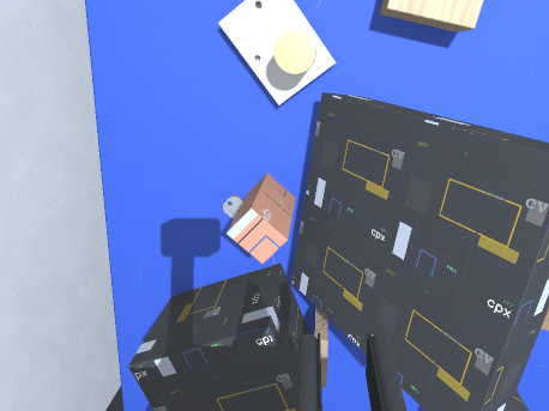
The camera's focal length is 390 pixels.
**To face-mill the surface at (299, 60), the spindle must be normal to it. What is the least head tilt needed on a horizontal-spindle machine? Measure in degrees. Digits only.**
90

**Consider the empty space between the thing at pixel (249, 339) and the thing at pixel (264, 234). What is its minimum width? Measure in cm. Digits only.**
4

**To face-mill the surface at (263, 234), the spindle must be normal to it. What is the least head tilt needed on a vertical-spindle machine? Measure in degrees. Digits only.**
0

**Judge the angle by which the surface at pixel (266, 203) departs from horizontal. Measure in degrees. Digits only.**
90

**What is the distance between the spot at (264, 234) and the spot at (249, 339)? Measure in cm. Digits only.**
8

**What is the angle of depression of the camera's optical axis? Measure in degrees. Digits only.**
68

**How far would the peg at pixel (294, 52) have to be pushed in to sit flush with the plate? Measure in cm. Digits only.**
4

